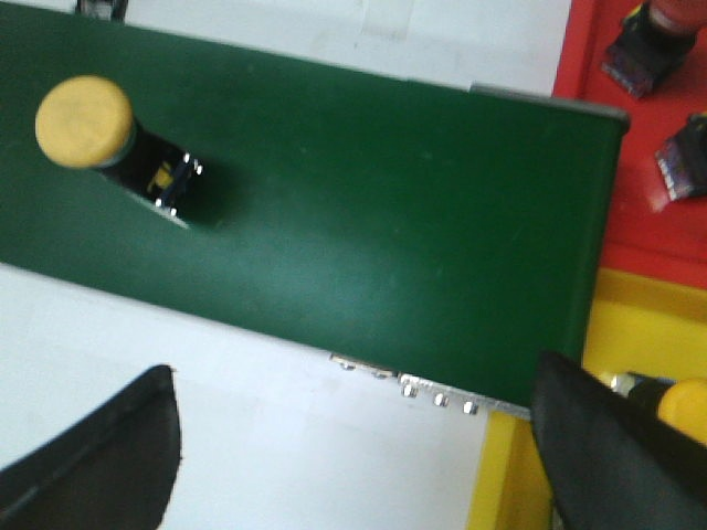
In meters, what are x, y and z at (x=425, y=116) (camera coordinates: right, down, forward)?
(0.038, -0.069, 0.276)

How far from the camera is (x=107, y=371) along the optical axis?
335mm

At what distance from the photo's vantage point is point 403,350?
0.25 meters

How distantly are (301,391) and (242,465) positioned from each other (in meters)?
0.05

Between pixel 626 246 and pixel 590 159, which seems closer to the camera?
pixel 590 159

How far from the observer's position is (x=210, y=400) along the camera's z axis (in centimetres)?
32.6

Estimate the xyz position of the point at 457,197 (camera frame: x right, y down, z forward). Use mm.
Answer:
(53, -27, 266)

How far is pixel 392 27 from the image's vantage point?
0.37m

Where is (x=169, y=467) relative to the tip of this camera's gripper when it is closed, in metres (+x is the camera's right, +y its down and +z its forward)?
(-0.039, 0.010, -0.009)

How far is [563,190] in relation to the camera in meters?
0.26

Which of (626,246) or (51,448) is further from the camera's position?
(626,246)

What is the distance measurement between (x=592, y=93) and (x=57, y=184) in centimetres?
31.5

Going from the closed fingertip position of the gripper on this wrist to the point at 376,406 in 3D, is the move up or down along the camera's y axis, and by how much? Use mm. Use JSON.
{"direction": "down", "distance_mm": 58}

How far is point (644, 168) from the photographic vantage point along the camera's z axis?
329mm

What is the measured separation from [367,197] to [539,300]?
0.312ft

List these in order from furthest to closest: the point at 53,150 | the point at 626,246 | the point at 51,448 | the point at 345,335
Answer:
the point at 626,246
the point at 345,335
the point at 53,150
the point at 51,448

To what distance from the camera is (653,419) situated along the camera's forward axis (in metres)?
0.08

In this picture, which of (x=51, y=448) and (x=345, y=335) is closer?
(x=51, y=448)

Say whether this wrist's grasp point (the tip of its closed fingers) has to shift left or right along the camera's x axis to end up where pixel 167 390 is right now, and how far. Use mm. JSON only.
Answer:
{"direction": "left", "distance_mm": 38}

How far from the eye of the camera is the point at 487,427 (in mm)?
282

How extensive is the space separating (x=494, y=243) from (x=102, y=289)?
0.19 meters

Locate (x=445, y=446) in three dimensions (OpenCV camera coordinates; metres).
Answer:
(0.054, 0.110, 0.309)

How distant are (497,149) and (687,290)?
12.5cm

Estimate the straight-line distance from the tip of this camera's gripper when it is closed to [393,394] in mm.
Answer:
209

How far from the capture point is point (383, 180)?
271 millimetres

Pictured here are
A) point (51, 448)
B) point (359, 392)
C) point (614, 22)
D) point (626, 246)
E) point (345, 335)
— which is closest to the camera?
point (51, 448)

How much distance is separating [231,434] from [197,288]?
0.10 meters
